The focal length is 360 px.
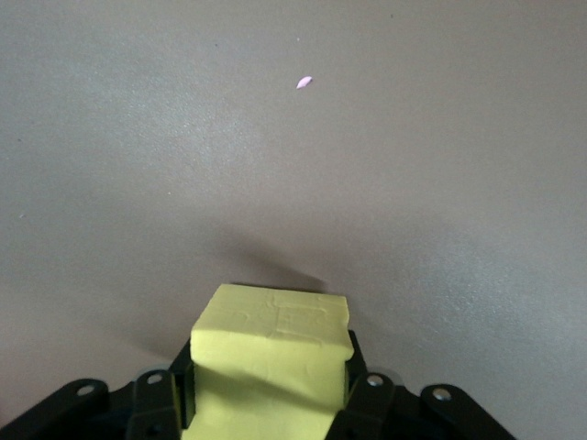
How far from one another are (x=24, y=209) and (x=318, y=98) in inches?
6.70

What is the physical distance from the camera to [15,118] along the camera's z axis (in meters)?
0.186

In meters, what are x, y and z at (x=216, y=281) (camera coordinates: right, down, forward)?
(-0.044, 0.032, 0.197)

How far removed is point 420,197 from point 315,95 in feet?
0.261

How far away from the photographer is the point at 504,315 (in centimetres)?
20.3

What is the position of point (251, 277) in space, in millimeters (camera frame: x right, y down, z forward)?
(-25, 30, 198)

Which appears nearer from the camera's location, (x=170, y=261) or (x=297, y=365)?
(x=297, y=365)

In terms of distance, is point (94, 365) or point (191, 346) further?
point (94, 365)

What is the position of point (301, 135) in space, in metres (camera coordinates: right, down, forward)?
(0.003, -0.048, 0.191)

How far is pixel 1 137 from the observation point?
18.7 cm

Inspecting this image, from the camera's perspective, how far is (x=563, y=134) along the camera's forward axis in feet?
0.638

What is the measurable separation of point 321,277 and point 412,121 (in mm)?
98

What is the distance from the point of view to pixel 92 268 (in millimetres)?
195

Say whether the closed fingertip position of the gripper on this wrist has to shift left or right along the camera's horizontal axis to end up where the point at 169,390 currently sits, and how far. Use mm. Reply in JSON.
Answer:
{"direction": "left", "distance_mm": 29}

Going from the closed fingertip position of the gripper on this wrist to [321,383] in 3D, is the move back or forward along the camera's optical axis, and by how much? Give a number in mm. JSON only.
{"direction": "back", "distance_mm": 32}

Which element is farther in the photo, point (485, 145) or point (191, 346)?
point (485, 145)

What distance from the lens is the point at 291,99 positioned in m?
0.189

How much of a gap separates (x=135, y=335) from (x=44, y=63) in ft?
0.503

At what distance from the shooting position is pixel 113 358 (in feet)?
0.657

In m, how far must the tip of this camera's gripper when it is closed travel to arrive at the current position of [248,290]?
0.034

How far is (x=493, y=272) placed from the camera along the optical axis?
7.91 inches

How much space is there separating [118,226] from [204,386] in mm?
105

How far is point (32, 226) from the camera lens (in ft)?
0.630

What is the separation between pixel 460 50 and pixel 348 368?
0.172 meters

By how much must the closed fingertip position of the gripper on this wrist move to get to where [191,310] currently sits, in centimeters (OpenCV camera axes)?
(-4.9, -1.4, 3.4)
